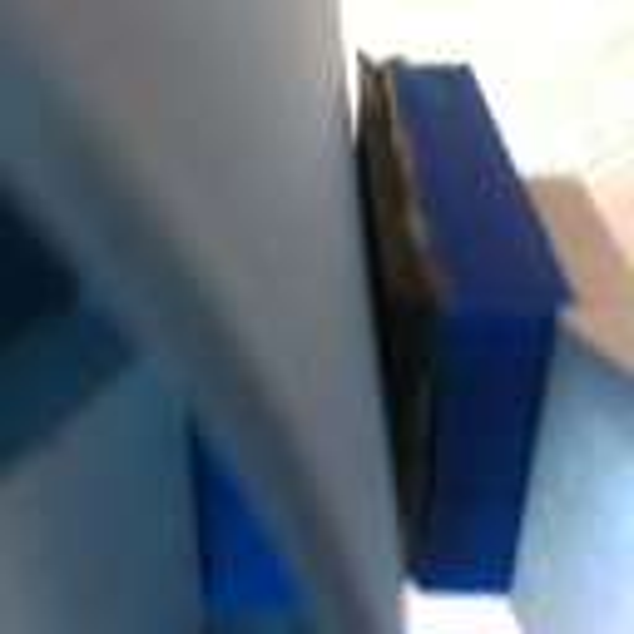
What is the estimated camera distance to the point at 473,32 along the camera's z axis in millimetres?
233

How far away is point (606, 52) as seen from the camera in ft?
0.765

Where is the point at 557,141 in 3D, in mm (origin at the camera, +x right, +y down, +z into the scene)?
(97, -53, 250)

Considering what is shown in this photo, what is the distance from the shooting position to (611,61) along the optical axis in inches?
9.24

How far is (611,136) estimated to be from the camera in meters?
0.248

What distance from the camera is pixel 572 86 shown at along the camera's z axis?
24.0 centimetres

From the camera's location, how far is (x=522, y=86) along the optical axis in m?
0.241

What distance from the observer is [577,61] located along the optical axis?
0.236 metres

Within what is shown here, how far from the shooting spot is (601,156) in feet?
0.826

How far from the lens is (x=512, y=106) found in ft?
0.800
